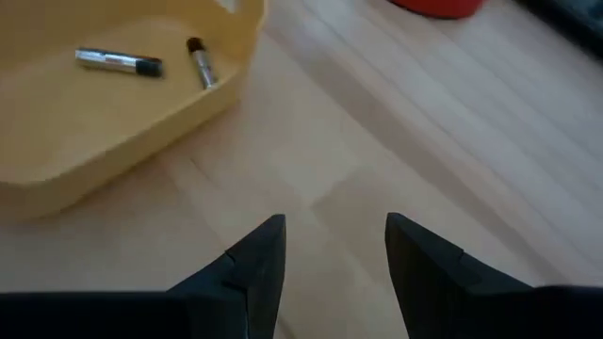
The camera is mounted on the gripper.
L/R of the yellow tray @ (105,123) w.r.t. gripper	Left
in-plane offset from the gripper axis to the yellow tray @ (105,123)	Left by 11.5 centimeters, then up by 2.3 centimeters
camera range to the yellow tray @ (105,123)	15.9 centimeters
